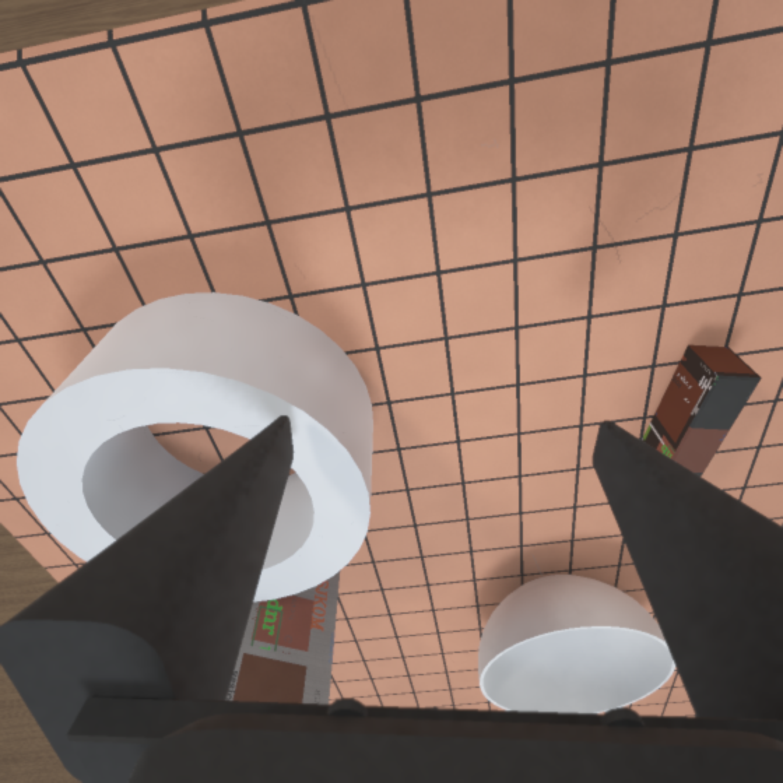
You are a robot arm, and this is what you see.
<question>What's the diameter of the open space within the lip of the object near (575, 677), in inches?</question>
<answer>about 3.7 in</answer>
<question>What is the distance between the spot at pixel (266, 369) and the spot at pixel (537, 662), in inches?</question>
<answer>about 10.3 in</answer>
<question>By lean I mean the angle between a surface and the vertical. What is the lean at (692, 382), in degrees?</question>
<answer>about 0 degrees</answer>
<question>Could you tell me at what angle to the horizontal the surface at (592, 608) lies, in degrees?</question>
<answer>about 83 degrees</answer>
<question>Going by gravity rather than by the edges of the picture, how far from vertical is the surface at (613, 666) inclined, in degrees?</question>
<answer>about 21 degrees</answer>
